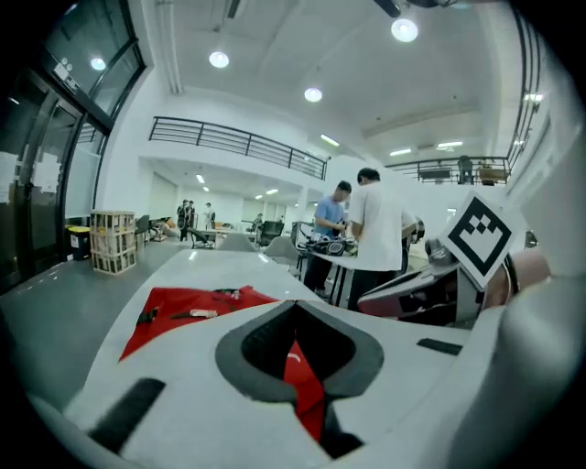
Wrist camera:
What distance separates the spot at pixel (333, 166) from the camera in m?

about 4.6 m

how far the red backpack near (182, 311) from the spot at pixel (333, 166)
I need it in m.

about 5.4 m

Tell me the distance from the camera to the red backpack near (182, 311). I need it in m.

about 0.2 m

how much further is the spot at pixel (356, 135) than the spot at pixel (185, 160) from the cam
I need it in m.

about 2.4 m

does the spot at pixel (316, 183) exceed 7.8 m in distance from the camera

no

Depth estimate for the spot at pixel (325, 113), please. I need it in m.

about 4.4 m

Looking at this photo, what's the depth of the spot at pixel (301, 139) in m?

about 4.7 m

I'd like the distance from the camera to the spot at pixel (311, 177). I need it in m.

about 4.8 m

